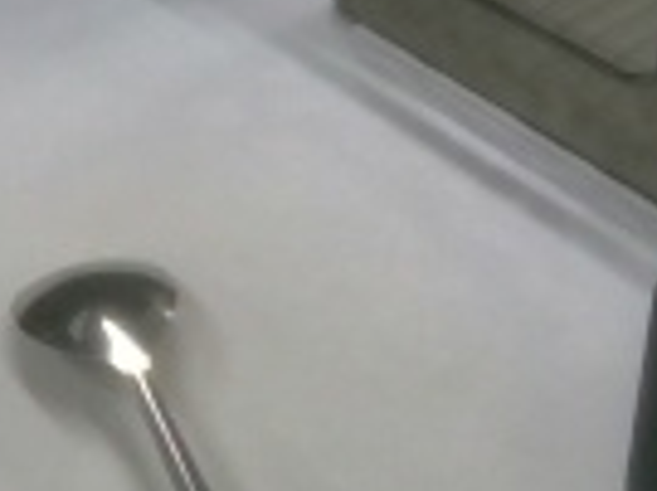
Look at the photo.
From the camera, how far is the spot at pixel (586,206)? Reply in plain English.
The depth of the spot at pixel (586,206) is 27 centimeters.
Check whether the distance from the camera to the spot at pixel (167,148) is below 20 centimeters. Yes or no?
no
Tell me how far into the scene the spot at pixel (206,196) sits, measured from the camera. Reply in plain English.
The z-distance from the camera to the spot at pixel (206,196) is 28 centimeters.
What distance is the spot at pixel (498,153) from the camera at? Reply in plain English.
The distance between the lens and the spot at pixel (498,153) is 29 centimeters.
